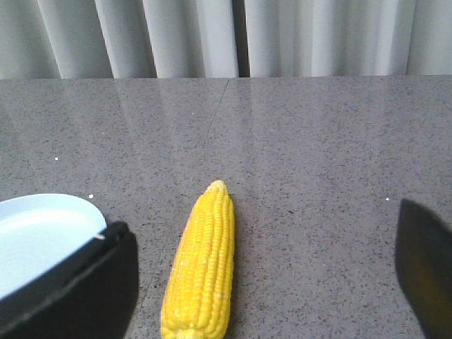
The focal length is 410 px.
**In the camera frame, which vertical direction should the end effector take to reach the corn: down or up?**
Down

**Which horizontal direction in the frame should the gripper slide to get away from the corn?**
Right

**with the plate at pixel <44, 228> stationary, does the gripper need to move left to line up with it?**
Yep

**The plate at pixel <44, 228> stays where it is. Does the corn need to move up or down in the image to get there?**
Up

